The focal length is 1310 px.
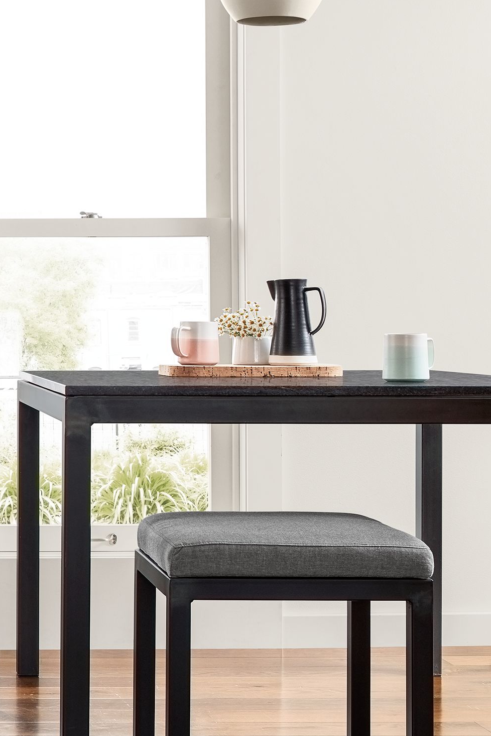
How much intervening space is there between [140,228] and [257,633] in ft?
3.98

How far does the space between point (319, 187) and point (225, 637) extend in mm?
1316

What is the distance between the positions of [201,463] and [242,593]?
1501 millimetres

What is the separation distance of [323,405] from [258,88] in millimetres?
1507

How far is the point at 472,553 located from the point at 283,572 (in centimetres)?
166

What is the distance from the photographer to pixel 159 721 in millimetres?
3024

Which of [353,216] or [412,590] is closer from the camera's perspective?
[412,590]

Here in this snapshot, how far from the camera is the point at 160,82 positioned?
3.81 meters

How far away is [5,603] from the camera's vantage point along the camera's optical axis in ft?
12.2

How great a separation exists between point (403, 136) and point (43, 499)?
148 centimetres

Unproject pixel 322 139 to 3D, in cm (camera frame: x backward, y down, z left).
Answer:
(-375, -66, -22)

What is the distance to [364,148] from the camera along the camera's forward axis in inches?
149

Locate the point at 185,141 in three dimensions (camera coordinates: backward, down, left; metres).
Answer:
(-3.82, -0.67, 0.17)

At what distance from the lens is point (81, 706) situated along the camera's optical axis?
255 centimetres

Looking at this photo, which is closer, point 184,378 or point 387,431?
point 184,378

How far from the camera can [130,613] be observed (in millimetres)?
3733

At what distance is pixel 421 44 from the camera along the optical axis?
3.80 meters

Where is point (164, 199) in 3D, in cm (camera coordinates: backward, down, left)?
(-381, -49, 24)

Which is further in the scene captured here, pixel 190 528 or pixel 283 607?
pixel 283 607

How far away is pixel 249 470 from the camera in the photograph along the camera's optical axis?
373 cm

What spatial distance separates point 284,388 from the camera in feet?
8.19
